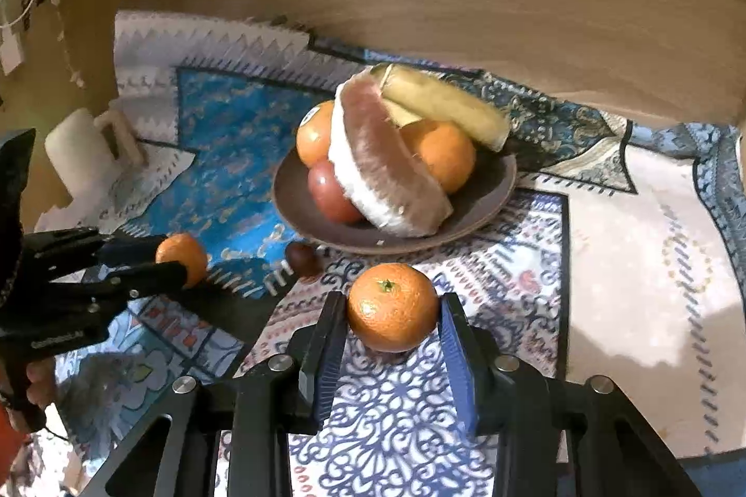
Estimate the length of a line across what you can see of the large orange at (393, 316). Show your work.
True span: about 3.3 cm
Endpoints: (393, 263), (393, 352)
Span in the image = 352 - 263 = 89 px
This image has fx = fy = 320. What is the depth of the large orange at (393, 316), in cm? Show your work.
Distance = focal length * true span / span in the image = 320 * 3.3 / 89 = 11.9 cm
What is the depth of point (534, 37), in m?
0.257
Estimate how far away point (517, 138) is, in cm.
30.2
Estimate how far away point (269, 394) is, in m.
0.062
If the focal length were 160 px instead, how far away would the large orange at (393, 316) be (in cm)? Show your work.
Distance = focal length * true span / span in the image = 160 * 3.3 / 89 = 5.9 cm
